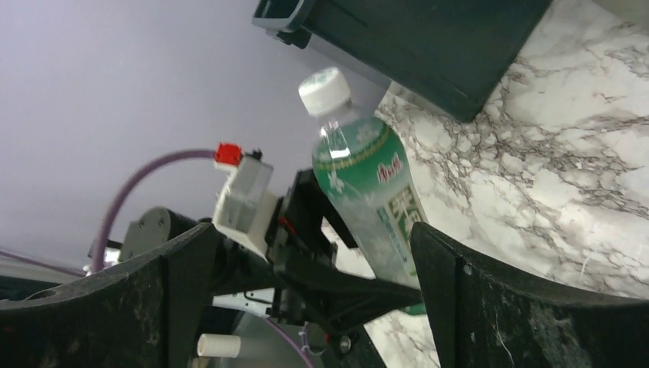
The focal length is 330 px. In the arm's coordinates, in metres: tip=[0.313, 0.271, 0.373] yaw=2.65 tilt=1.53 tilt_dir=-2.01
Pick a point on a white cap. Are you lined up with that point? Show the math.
White cap: pixel (323, 90)
Going straight down, the gripper lands at: (607, 330)
Error right in the picture ≈ 0.006 m (measured in the arm's xy plane; from this camera angle, the point appears left of the landing spot)
Error up in the picture ≈ 0.093 m
Picture right, in the arm's axes = (cos(yaw), sin(yaw)) = (cos(2.65), sin(2.65)) = (-0.882, 0.472)
Picture up, in the arm's axes = (-sin(yaw), cos(yaw)) = (-0.472, -0.882)
Move = error right * picture right + error up * picture up = 0.006 * (-0.882, 0.472) + 0.093 * (-0.472, -0.882) = (-0.049, -0.079) m
New position = tip + move = (0.313, 0.271) + (-0.049, -0.079) = (0.264, 0.192) m
Length of the move = sqrt((-0.049)^2 + (-0.079)^2) = 0.093 m
Lined up (within 0.02 m)? 0.093 >= 0.02, so no
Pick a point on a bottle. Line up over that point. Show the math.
Bottle: pixel (361, 169)
Going straight down, the gripper lands at: (607, 330)
Error right in the picture ≈ -0.007 m
Error up in the picture ≈ 0.058 m
Picture right, in the arm's axes = (cos(yaw), sin(yaw)) = (cos(2.65), sin(2.65)) = (-0.882, 0.472)
Picture up, in the arm's axes = (-sin(yaw), cos(yaw)) = (-0.472, -0.882)
Move = error right * picture right + error up * picture up = -0.007 * (-0.882, 0.472) + 0.058 * (-0.472, -0.882) = (-0.021, -0.054) m
New position = tip + move = (0.313, 0.271) + (-0.021, -0.054) = (0.292, 0.217) m
Length of the move = sqrt((-0.021)^2 + (-0.054)^2) = 0.058 m
Lined up before moving (within 0.02 m)? 0.058 >= 0.02, so no
